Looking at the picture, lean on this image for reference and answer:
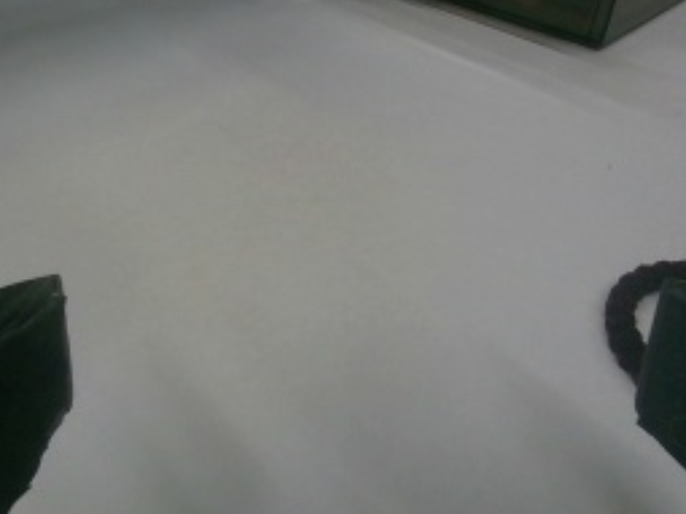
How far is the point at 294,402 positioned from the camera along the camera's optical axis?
0.539ft

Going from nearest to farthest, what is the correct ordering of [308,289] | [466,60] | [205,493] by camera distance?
[205,493]
[308,289]
[466,60]

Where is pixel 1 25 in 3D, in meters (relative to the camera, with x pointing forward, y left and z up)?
(0.362, 0.222, 0.151)

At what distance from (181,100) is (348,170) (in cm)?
10.2

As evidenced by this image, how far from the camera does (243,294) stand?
0.193 metres

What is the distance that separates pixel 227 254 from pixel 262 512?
0.310ft

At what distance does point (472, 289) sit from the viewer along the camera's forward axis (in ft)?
0.645

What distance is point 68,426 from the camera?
6.18 inches

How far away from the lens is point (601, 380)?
0.563 ft

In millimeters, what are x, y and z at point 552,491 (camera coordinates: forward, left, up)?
(148, -51, -58)

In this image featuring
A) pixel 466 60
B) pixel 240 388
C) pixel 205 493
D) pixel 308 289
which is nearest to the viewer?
pixel 205 493

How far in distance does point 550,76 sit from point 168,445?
9.95 inches

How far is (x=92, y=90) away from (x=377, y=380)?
22.7cm

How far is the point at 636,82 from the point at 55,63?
308 mm

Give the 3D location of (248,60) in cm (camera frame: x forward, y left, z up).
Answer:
(31.9, 5.2, 10.8)

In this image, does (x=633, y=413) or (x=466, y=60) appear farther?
(x=466, y=60)

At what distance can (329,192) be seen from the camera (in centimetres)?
23.4

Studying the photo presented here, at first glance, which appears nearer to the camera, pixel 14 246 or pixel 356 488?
pixel 356 488

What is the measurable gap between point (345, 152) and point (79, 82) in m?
0.159

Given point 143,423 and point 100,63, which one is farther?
point 100,63

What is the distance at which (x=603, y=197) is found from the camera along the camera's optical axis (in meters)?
0.232

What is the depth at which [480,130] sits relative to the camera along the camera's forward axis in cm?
26.7

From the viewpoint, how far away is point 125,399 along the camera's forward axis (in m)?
0.164
